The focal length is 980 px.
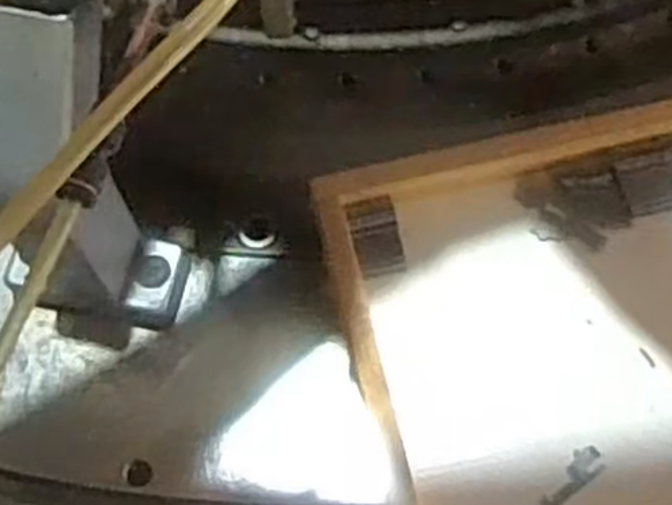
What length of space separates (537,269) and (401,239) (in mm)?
67

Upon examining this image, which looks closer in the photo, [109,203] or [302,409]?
[109,203]

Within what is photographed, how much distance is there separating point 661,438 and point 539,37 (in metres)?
0.218

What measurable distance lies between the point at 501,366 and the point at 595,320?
0.051 meters

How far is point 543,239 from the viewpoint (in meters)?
0.472

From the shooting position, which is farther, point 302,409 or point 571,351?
point 302,409

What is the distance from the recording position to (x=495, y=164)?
48.0cm

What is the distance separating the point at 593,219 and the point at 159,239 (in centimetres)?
20.9

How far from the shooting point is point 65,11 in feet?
1.156

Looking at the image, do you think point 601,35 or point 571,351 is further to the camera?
point 601,35

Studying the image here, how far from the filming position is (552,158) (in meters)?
0.478

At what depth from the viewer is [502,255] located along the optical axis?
1.546ft

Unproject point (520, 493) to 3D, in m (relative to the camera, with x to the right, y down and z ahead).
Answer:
(0.080, 0.104, 0.425)

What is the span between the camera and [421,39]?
0.520 m

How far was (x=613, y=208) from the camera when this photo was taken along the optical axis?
0.473m

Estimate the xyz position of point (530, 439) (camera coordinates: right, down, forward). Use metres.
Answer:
(0.086, 0.083, 0.433)

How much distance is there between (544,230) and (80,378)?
0.758 feet

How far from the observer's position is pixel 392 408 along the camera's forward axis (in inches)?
16.92

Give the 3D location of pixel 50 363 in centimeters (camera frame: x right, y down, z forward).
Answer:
(-13.3, 5.2, 46.7)

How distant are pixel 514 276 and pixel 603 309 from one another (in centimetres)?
4.4

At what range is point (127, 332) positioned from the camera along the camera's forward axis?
46.7 cm
